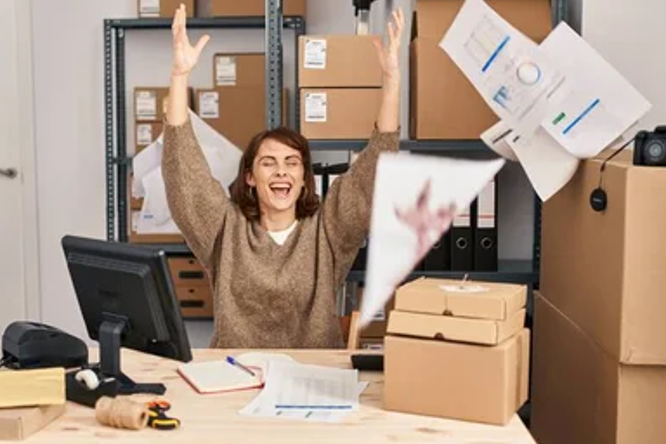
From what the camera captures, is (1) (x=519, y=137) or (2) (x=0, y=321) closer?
(1) (x=519, y=137)

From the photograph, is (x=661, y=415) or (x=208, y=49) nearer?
(x=661, y=415)

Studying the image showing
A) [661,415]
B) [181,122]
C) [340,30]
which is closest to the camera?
[661,415]

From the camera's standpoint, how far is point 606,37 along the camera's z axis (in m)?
2.70

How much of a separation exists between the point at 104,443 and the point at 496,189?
5.63 ft

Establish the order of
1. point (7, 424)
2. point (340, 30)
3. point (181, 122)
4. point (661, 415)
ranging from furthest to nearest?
point (340, 30) → point (181, 122) → point (661, 415) → point (7, 424)

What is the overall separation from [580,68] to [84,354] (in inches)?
49.6

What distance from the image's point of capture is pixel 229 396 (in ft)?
5.93

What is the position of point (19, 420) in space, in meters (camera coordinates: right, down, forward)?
(-0.53, 0.34, 1.53)

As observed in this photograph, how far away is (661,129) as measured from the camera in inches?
74.1

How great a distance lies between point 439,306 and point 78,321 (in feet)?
10.4

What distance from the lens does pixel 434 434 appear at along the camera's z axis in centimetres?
159

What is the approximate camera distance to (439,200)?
296cm

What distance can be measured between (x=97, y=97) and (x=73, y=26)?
36cm

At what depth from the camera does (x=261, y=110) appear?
4.04m

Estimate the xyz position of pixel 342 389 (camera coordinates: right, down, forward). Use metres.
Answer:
(0.02, 0.33, 1.84)

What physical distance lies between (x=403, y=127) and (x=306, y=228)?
908 millimetres

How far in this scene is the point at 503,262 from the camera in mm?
3143

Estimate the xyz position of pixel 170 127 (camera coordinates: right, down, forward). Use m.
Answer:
(-0.43, -0.25, 2.41)

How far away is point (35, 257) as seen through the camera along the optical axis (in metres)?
4.50

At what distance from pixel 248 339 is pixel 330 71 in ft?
2.87

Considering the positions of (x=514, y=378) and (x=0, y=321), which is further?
(x=0, y=321)

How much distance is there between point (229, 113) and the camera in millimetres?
4050
